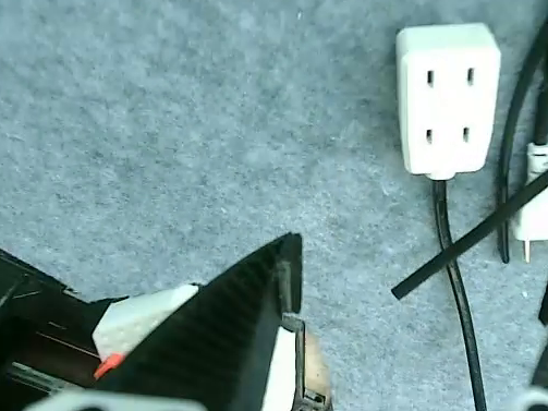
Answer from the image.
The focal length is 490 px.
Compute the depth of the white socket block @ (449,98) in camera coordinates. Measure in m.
around 0.16 meters
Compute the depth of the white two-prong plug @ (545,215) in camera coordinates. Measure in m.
around 0.19 meters
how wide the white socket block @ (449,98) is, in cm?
around 3 centimeters
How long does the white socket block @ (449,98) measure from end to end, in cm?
around 5 centimeters
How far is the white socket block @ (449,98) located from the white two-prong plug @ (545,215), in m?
around 0.07 meters
